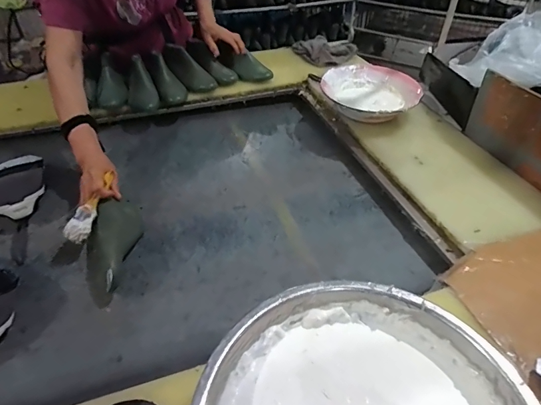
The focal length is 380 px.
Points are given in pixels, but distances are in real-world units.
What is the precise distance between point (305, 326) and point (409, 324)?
0.429ft

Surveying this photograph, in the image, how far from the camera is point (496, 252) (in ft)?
2.139

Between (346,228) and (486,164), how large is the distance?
1.136 ft

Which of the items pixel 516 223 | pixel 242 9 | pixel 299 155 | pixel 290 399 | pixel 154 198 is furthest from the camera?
pixel 242 9

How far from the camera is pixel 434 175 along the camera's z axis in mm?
809

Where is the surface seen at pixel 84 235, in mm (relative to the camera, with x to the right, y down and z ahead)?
(-333, 59, 683)

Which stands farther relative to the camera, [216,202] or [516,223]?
[216,202]

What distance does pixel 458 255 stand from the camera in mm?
680

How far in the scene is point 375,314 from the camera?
1.617 feet

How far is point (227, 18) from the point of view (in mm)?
1822

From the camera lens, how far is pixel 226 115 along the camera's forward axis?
1.101 meters

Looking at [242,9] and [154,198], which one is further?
[242,9]

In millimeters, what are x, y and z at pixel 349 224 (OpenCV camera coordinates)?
(165, 47, 799)

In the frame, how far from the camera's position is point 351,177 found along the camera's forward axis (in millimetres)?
915

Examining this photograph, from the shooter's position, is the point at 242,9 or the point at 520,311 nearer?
the point at 520,311

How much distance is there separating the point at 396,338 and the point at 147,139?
0.797 m

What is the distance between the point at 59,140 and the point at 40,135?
50 millimetres

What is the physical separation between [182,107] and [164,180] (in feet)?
0.948

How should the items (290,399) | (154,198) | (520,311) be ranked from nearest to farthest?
1. (290,399)
2. (520,311)
3. (154,198)

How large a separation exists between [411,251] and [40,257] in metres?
0.704

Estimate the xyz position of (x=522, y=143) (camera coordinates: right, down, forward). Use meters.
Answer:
(0.526, -0.123, 0.795)

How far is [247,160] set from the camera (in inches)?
37.78

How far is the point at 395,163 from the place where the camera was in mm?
855
